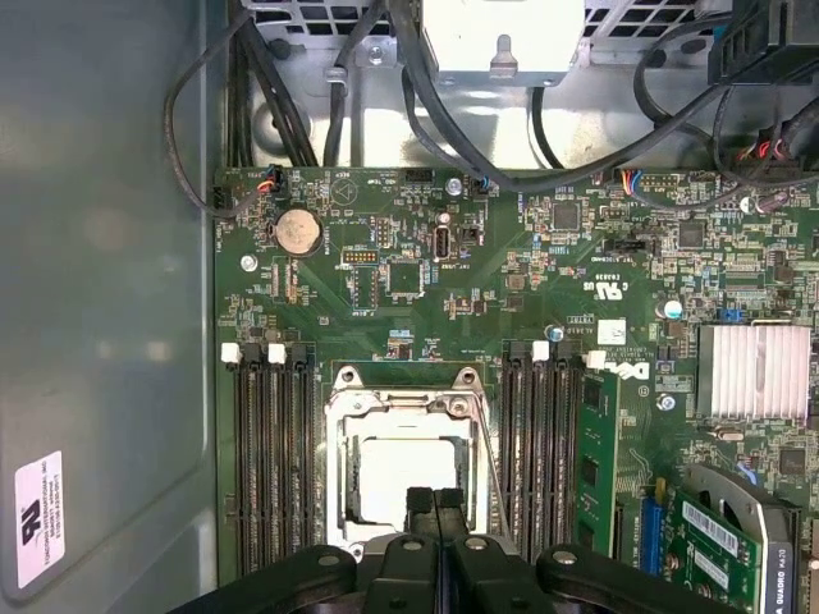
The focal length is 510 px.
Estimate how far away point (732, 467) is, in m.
0.237
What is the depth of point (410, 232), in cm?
23.4
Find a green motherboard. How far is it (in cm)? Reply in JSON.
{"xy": [595, 310], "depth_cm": 23.4}
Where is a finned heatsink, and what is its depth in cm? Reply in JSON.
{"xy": [755, 367], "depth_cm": 22.6}
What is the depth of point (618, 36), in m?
0.233
